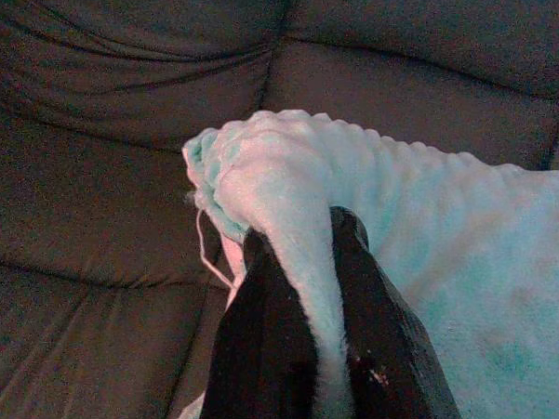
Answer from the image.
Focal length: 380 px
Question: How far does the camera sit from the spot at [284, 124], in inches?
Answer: Close to 4.7 in.

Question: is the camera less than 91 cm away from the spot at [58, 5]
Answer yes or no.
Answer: yes

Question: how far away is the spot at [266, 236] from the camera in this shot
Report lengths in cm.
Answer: Close to 6.9 cm.

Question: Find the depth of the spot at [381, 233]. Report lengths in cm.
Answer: The spot at [381, 233] sits about 11.5 cm away.

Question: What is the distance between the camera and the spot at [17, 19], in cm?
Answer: 53.8 cm, roughly.

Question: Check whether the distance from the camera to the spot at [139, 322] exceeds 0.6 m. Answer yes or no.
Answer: no

